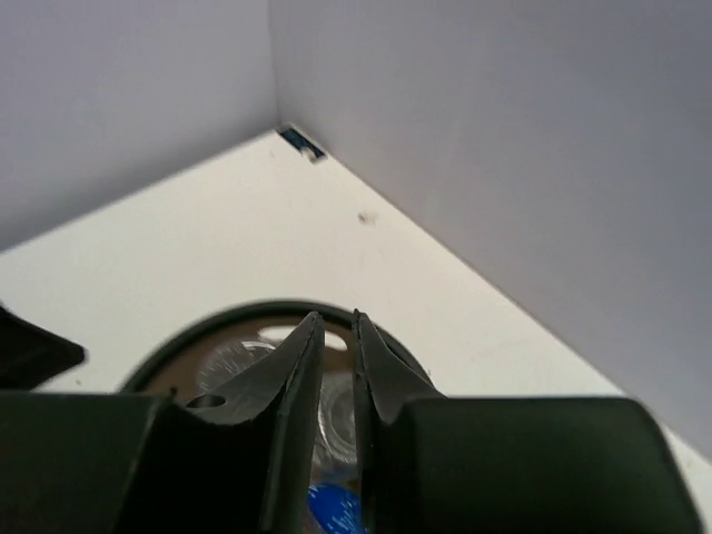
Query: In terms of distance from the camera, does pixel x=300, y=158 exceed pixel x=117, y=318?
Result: yes
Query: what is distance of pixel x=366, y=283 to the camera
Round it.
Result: roughly 60 cm
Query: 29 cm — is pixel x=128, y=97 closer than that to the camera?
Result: no
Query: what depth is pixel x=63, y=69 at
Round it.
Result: roughly 55 cm
